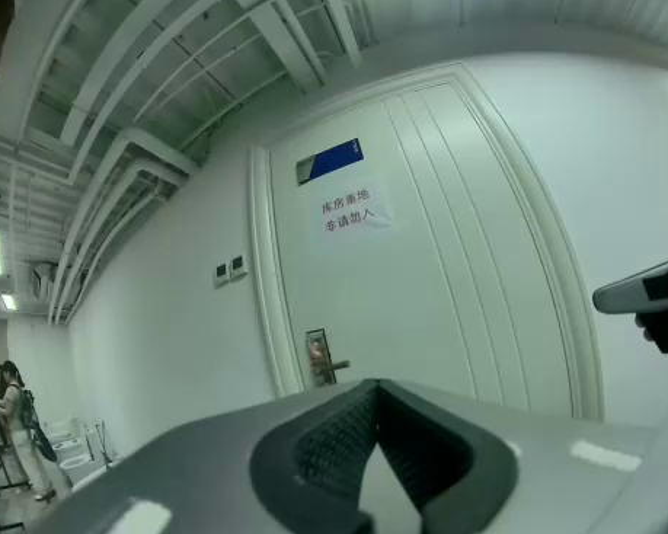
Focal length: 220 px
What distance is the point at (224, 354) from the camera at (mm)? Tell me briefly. The distance between the lens and the point at (224, 354) is 905 millimetres.
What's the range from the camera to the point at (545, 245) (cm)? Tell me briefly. The camera sees the point at (545, 245) at a depth of 46.9 centimetres.
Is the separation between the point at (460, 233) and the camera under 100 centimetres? yep
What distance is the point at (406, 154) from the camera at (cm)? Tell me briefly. Relative to the camera, the point at (406, 154) sits at a depth of 70.7 centimetres.
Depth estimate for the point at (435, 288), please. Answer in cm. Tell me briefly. The point at (435, 288) appears at a camera distance of 59.7 centimetres.
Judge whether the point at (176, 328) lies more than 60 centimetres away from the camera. yep
